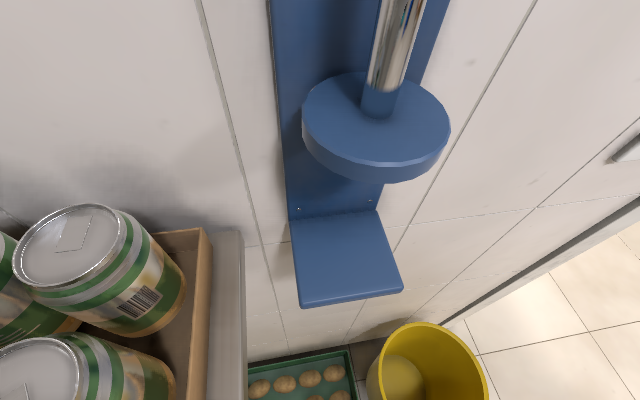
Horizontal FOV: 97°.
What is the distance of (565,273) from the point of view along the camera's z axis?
132.8 cm

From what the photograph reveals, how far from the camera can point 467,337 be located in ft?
3.75

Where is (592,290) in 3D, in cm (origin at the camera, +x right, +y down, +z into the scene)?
(123.4, 41.0, 128.4)

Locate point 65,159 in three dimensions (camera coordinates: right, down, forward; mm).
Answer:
(-182, -29, 203)

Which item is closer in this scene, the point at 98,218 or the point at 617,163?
the point at 98,218

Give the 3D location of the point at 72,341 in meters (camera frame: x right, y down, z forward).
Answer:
(-0.123, 0.070, 0.140)

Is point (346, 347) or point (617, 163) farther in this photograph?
point (346, 347)

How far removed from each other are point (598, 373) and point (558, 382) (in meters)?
0.18

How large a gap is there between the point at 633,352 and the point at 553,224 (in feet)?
4.04

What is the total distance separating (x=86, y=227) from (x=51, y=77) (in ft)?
0.28

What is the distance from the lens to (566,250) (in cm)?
56.8

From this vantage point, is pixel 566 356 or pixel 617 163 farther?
pixel 566 356

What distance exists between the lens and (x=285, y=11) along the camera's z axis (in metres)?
0.15

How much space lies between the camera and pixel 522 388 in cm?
104.7

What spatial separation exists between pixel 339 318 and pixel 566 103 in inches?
25.74

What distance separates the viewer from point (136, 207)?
258 millimetres

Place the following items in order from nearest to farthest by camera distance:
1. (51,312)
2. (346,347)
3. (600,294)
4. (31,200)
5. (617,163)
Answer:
(51,312)
(31,200)
(617,163)
(346,347)
(600,294)

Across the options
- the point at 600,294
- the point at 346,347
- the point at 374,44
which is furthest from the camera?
the point at 600,294

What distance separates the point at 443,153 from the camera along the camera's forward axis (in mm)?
273

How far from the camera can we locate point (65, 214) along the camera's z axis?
0.588ft

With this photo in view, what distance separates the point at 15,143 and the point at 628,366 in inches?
71.39

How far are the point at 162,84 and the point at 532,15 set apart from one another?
0.23 meters

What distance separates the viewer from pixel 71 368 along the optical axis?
13.1 cm
